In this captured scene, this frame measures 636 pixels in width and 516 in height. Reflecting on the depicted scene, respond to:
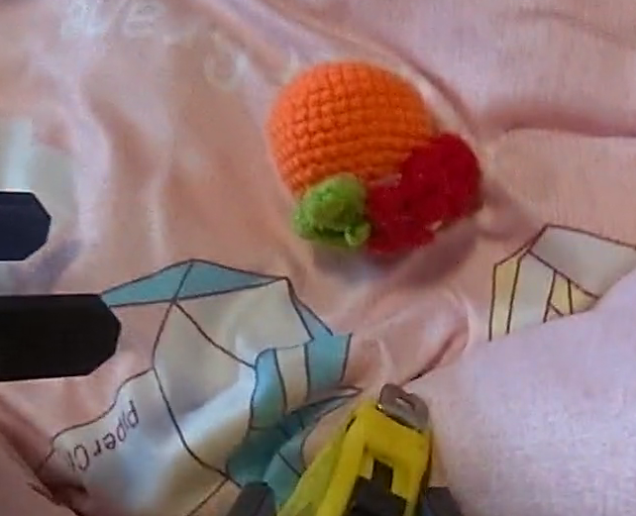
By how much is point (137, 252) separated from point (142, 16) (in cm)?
8.4

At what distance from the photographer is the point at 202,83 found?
220mm

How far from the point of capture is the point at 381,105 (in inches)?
7.23

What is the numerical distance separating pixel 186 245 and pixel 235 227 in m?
0.015

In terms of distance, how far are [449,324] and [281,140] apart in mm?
65

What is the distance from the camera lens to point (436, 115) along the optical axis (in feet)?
0.627

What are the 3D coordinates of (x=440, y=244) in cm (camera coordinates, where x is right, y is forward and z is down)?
(3.1, 18.7, -0.4)

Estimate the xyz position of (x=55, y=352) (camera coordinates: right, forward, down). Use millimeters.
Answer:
(-57, 150, 20)

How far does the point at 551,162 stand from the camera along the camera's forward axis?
182 millimetres

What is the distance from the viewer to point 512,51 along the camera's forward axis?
18.5cm

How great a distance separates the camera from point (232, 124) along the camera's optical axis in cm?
21.5

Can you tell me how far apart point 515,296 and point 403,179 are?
0.133 ft

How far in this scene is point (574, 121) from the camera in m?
0.180

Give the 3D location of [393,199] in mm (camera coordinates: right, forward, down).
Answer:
(18, 179, -14)

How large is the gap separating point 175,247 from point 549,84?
0.365 ft

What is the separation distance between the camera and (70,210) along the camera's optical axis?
0.217 m

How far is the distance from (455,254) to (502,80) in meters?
0.048

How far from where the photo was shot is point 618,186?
17.6 centimetres
